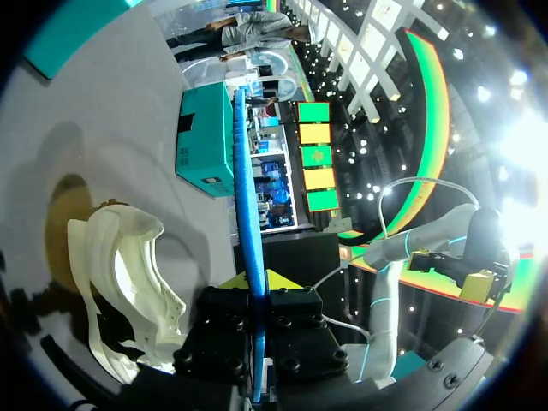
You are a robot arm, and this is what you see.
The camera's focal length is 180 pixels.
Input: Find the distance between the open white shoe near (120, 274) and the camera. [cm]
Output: That's 15.5 centimetres.
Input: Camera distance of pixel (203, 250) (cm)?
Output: 57.3 centimetres or so.
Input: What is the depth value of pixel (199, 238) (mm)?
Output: Pixel (199, 238) sits about 550 millimetres away.
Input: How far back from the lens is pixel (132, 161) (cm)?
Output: Maybe 25.5 centimetres.
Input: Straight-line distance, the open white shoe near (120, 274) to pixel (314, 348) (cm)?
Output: About 22.5 centimetres.
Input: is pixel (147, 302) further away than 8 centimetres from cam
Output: Yes
